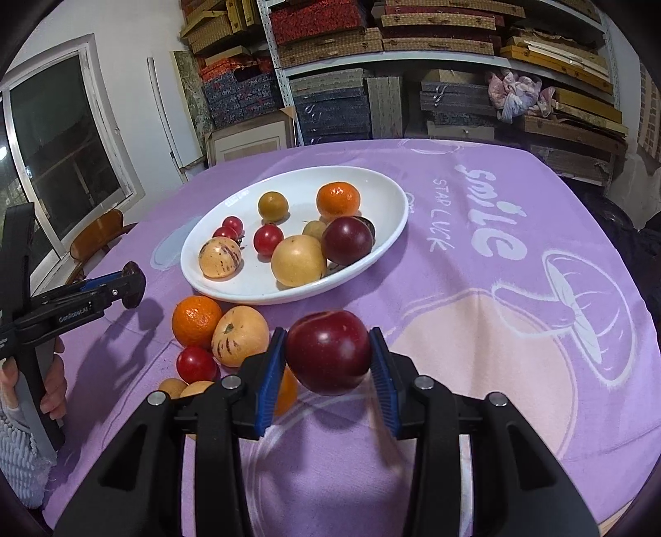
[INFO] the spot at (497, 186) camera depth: 31.0 cm
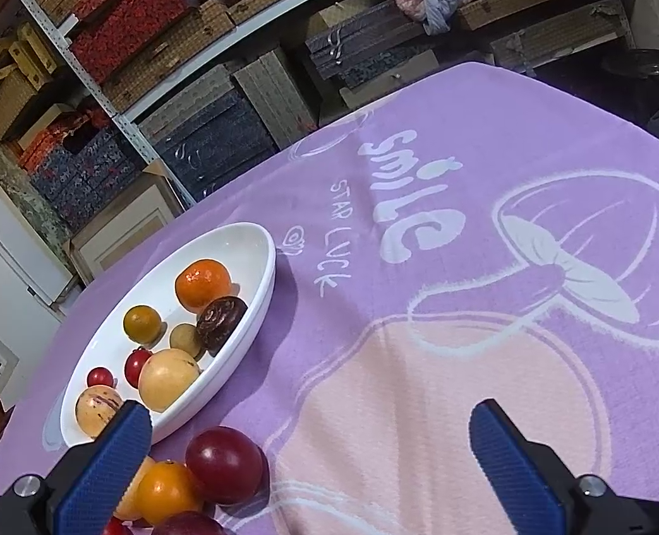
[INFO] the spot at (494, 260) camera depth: 21.4 cm
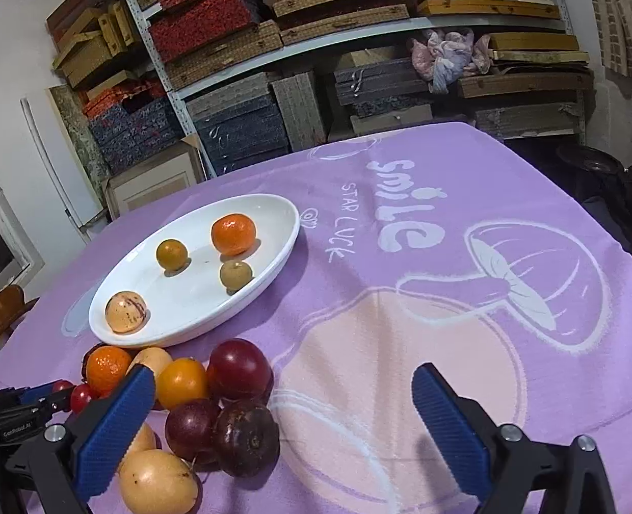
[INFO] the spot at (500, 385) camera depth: 14.6 cm
